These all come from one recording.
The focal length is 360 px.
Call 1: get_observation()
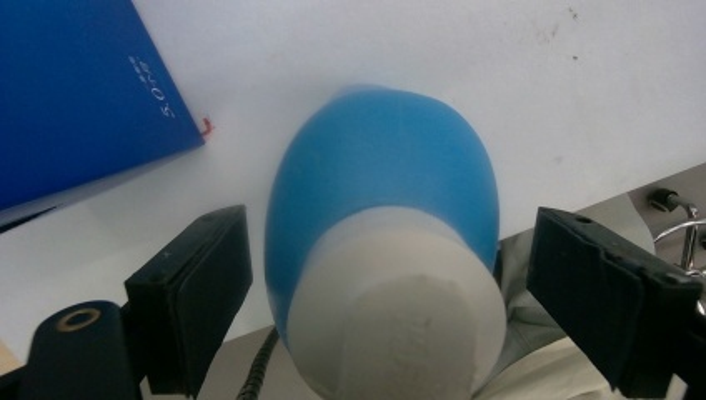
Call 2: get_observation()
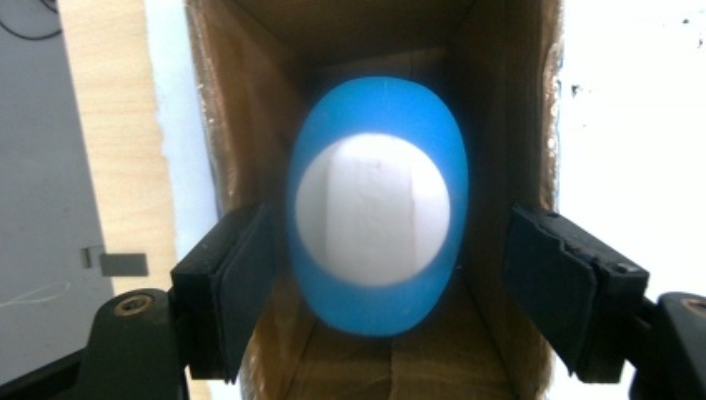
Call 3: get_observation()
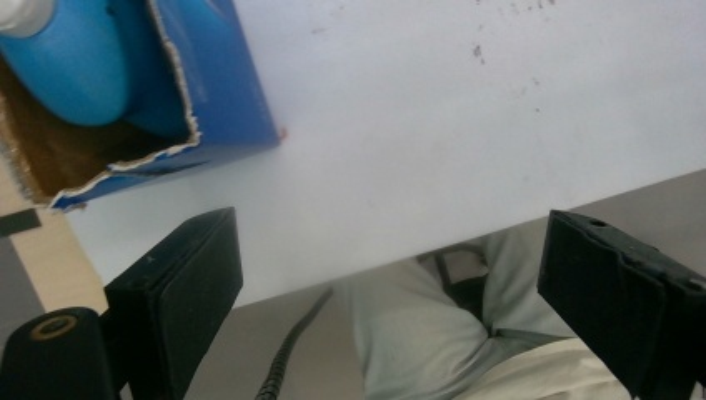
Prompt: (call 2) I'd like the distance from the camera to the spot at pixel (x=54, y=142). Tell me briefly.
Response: Maybe 101.5 cm.

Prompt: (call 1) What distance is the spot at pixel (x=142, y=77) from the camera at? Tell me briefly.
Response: Depth: 18.6 cm.

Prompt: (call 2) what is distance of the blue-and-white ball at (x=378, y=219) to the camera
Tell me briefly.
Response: Maybe 10.7 cm.

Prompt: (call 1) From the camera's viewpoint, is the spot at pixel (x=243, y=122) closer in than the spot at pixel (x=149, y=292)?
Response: no

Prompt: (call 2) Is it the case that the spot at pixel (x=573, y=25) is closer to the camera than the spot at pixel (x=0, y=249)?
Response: yes

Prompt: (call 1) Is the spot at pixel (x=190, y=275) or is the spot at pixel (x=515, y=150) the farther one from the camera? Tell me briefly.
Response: Looks like the spot at pixel (x=515, y=150).

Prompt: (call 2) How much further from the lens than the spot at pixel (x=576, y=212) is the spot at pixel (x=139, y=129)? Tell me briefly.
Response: Approximately 4.2 cm.

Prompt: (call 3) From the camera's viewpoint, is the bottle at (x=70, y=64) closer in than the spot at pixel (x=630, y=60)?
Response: yes

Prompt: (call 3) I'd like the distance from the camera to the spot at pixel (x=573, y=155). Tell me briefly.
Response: Around 33.1 cm.

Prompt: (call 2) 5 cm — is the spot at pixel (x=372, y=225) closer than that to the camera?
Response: no

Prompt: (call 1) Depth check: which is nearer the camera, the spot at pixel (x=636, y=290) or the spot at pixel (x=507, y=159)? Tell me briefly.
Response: Should be the spot at pixel (x=636, y=290).

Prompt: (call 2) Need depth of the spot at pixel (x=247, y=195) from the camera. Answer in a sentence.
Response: It's about 11.9 cm away.

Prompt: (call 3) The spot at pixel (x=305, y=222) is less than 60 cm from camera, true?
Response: yes

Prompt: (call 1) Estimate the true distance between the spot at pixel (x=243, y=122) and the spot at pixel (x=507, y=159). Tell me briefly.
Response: Straight line: 17.1 cm.

